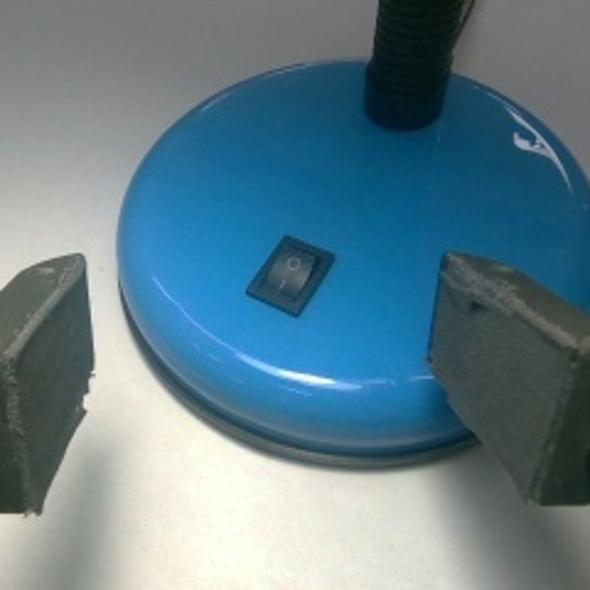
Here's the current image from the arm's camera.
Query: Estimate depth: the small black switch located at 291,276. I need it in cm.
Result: 13.6
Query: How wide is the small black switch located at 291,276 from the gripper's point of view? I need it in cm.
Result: 1.3
